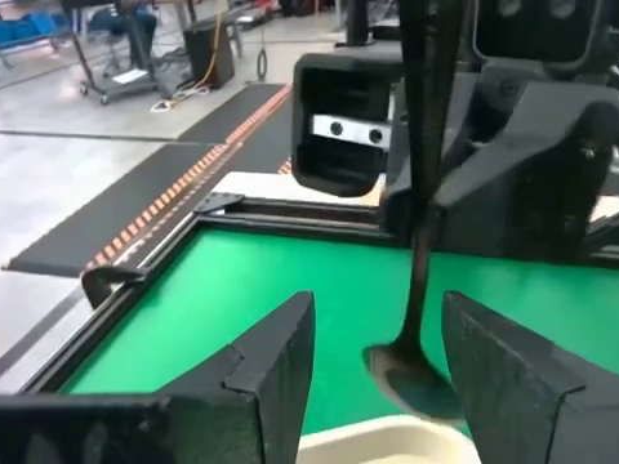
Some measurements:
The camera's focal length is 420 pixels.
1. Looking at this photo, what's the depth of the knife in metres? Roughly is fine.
The camera can't see the knife from here.
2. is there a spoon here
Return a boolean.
True
